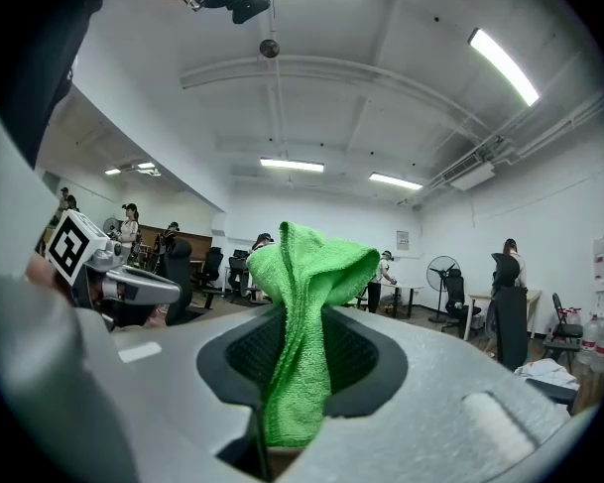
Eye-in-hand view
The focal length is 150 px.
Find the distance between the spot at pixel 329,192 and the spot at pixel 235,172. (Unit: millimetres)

2530 millimetres

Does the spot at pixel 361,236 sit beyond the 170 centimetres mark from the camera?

yes

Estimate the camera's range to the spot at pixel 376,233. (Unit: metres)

3.693 metres

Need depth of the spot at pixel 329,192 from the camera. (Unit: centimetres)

381.6 centimetres

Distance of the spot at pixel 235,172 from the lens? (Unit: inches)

135.0 inches

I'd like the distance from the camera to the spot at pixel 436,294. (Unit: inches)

109.0 inches

